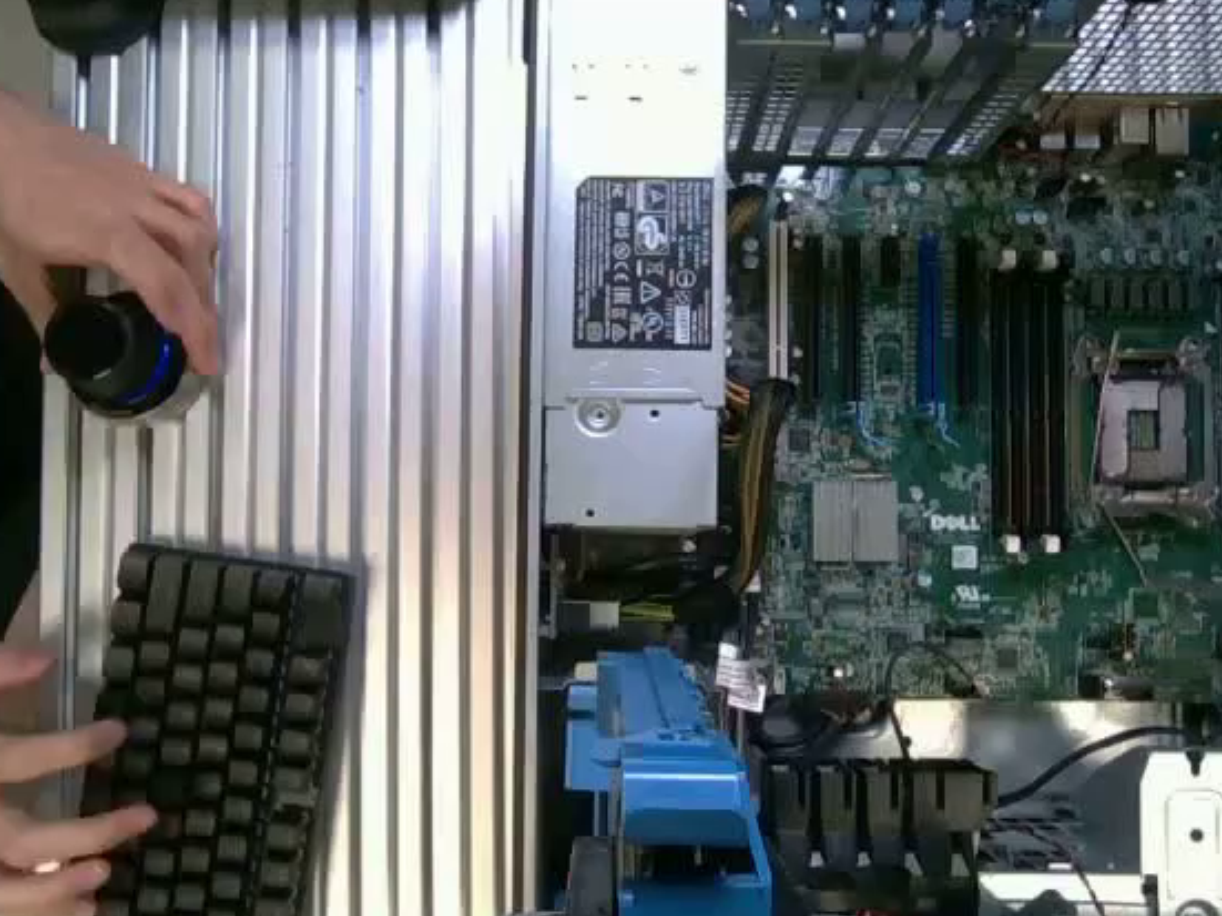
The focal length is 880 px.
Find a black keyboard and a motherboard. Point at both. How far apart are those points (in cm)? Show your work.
Black keyboard: pixel (225, 650), depth ≈ 44.6 cm
Motherboard: pixel (1043, 462), depth ≈ 45.2 cm
Gap in the image plane ≈ 43.4 cm
Depth gap = 45.2 − 44.6 = 0.6 cm
Straight-line distance = √(gap in the image plane² + depth gap²) = √(43.4² + 0.6²) = 43.4 cm
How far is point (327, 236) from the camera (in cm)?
49.1
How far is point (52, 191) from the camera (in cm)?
43.0
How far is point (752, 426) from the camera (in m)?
0.380
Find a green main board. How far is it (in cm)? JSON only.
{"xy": [1143, 606], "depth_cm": 45.2}
